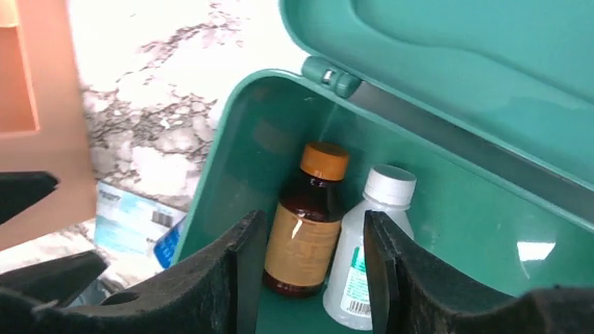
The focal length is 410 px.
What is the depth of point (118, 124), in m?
0.343
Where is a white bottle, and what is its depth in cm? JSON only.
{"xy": [390, 185], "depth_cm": 23.9}
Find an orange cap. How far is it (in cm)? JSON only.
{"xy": [325, 160], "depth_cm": 25.0}
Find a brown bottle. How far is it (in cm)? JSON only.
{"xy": [308, 211], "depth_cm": 25.3}
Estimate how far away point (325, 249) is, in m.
0.264
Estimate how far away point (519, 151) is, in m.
0.138
